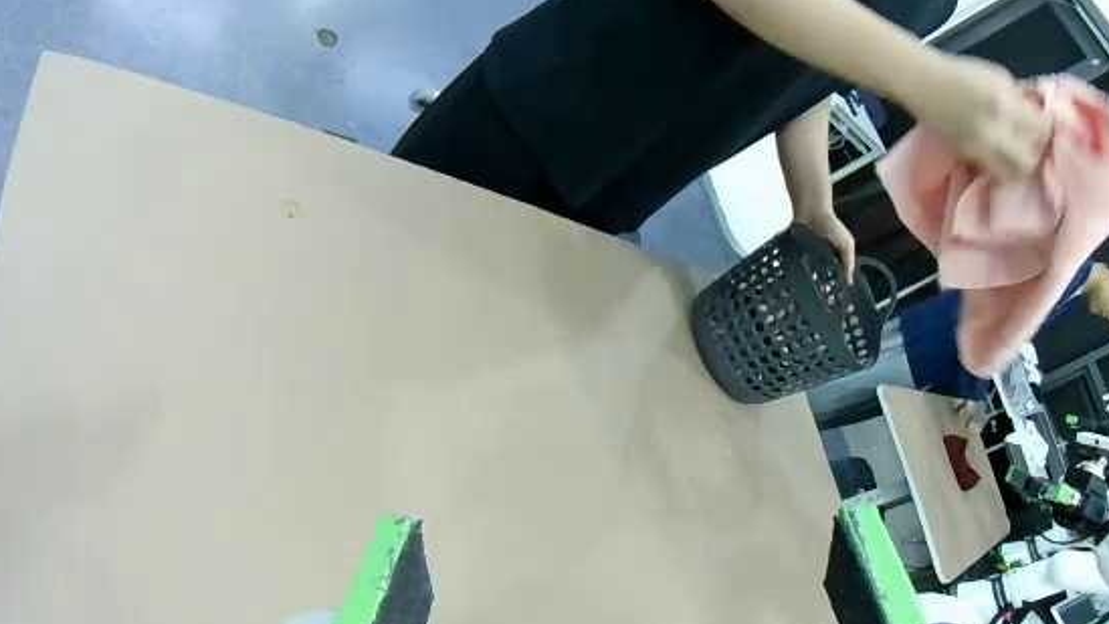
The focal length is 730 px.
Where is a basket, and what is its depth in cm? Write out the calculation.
Pixel: (784, 326)
Opposite edges: (754, 253), (835, 376)
Span in the image = sqrt((835 - 754)^2 + (376 - 253)^2) = 147 px
Real span ≈ 20.3 cm
Distance from the camera = focal length * real span / span in the image = 730 * 20.3 / 147 = 100.8 cm
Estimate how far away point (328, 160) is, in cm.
64.6
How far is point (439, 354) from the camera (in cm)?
65.8
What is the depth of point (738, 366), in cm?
102.4
